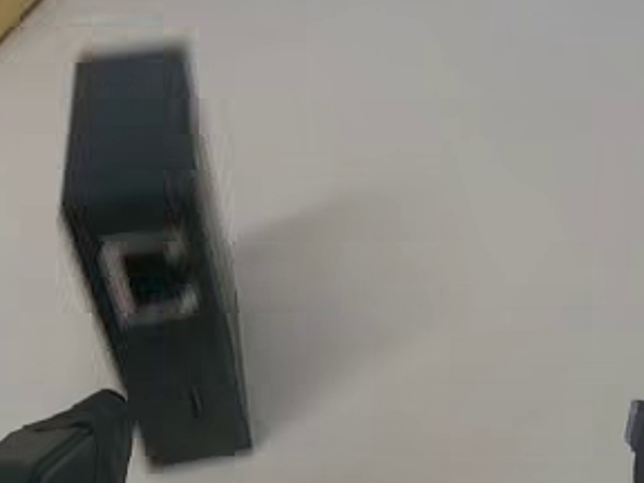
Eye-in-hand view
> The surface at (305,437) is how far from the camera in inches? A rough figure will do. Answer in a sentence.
I'd estimate 6 inches.
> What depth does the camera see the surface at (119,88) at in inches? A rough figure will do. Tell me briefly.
Approximately 6 inches.
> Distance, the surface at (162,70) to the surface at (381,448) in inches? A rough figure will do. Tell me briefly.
Close to 3 inches.
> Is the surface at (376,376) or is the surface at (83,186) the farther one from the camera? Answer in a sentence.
The surface at (376,376) is more distant.
